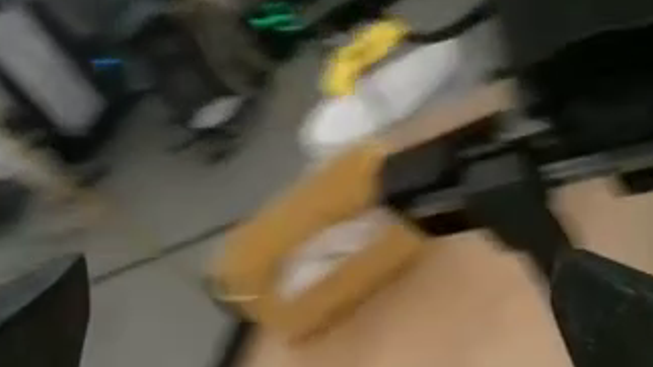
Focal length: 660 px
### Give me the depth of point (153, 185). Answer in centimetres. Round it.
471cm

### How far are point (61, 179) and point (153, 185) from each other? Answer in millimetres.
1054mm

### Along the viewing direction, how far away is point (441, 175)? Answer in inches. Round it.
10in

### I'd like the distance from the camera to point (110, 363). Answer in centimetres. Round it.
285cm

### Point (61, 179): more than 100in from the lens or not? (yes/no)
yes

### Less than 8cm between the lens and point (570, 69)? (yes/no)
no

